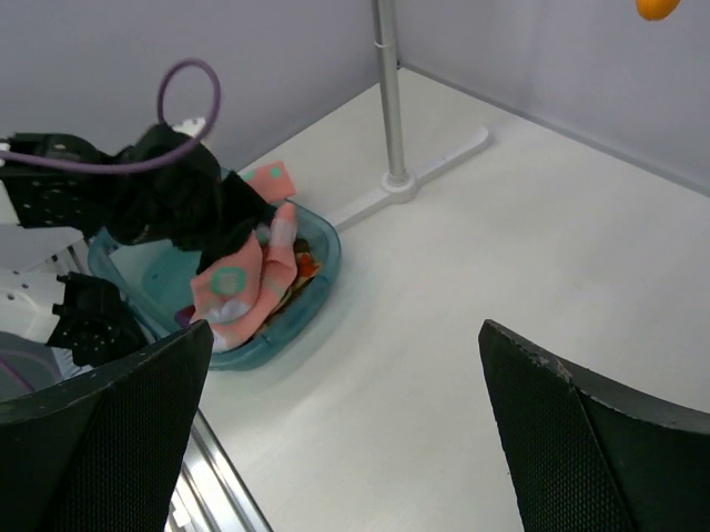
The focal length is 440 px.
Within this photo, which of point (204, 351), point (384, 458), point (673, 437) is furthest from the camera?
point (384, 458)

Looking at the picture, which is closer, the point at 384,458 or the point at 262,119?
the point at 384,458

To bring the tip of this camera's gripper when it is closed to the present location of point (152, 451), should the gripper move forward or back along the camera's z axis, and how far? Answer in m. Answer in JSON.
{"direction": "back", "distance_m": 0.044}

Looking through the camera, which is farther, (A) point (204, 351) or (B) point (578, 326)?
(B) point (578, 326)

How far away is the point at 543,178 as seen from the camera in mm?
673

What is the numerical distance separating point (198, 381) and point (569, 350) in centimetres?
47.8

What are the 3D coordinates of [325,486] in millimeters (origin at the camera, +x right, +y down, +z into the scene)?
(-31, 231, 461)

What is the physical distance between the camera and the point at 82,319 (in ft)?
1.569

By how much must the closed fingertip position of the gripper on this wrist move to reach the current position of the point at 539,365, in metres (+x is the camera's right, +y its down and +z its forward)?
(0.048, 0.003, -0.044)

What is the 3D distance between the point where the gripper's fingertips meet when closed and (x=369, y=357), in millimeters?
404

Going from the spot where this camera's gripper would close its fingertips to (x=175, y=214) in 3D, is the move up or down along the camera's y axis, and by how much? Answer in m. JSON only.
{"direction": "up", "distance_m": 0.077}

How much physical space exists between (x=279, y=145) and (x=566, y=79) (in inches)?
20.25

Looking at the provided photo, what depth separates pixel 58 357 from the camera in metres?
0.622

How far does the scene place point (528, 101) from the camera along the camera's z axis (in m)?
0.779

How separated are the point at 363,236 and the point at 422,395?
261 millimetres

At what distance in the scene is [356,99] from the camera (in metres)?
0.892

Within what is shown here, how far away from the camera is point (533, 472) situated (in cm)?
10.7

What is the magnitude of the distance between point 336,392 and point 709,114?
1.994ft

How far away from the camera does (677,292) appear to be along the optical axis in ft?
1.720

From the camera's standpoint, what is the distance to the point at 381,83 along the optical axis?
549 mm

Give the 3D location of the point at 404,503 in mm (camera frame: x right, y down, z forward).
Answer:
(50, 238, 438)

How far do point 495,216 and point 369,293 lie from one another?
0.729 feet

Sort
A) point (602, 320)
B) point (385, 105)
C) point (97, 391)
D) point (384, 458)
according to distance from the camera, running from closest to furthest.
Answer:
point (97, 391) → point (384, 458) → point (602, 320) → point (385, 105)

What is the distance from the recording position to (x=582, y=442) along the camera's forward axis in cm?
8.4

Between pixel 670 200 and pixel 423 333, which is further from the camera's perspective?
pixel 670 200

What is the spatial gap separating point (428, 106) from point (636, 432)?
0.844 m

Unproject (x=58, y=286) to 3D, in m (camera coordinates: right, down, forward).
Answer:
(-0.332, 0.019, 0.482)
